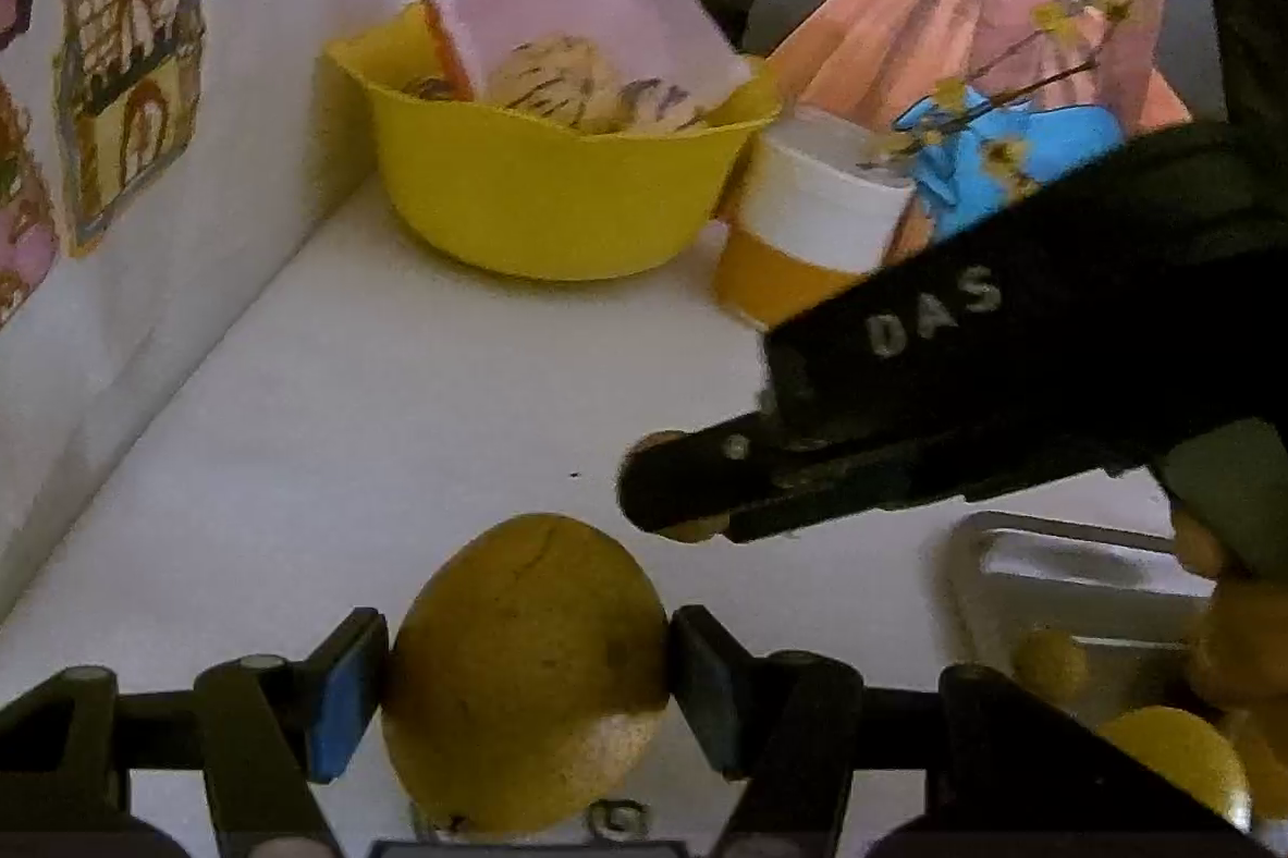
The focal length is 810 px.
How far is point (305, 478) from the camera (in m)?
0.252
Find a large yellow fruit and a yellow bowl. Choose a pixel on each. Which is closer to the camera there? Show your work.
Large yellow fruit: pixel (523, 698), depth ≈ 12.9 cm
Yellow bowl: pixel (511, 192), depth ≈ 32.5 cm
Compare the depths: 12.9 < 32.5
Closer to the camera: large yellow fruit
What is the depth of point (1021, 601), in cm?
26.3
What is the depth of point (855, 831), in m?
0.181
